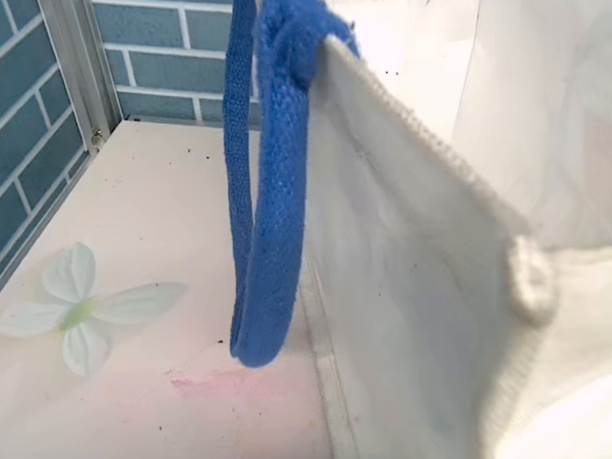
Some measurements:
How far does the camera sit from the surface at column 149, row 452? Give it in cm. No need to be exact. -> 30
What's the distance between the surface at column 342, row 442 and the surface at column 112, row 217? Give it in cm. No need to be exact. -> 25
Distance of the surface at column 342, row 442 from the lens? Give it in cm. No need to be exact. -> 29
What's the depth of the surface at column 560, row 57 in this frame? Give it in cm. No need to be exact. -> 29
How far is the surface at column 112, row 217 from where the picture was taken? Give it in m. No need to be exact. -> 0.44
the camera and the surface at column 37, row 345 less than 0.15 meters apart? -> no
